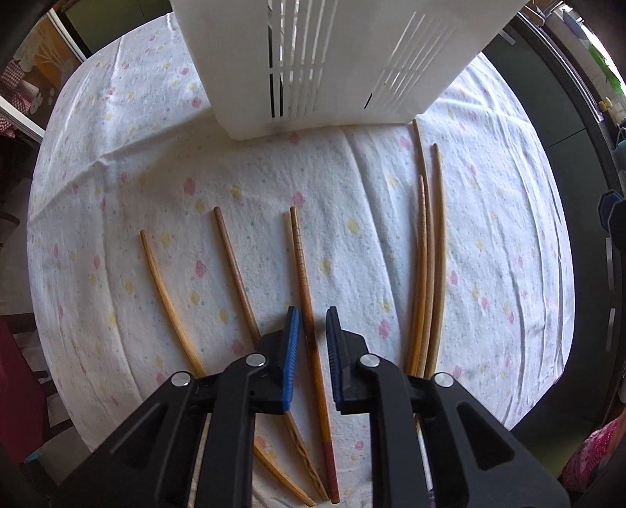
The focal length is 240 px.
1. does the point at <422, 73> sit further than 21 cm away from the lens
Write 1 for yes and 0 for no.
0
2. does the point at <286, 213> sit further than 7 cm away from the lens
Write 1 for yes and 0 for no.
1
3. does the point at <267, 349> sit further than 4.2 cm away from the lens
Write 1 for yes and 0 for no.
1
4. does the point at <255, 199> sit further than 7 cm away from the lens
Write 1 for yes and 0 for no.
1
